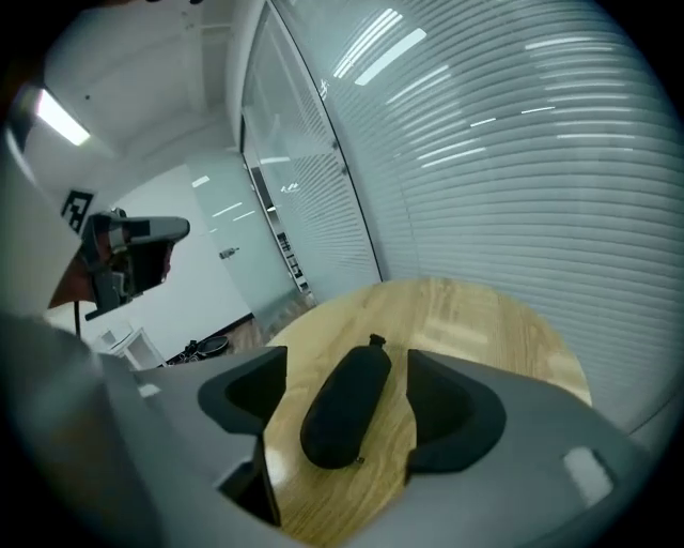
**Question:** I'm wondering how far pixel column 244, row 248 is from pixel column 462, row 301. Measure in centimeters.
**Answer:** Approximately 238.1 cm.

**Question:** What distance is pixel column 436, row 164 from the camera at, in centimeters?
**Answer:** Approximately 26.5 cm.

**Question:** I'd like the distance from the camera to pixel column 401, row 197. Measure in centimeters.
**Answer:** Approximately 37.7 cm.

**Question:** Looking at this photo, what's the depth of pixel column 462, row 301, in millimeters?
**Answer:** Approximately 315 mm.

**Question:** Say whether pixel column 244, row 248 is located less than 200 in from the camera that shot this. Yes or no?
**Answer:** Yes.

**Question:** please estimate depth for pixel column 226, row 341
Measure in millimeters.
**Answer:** Approximately 2038 mm.

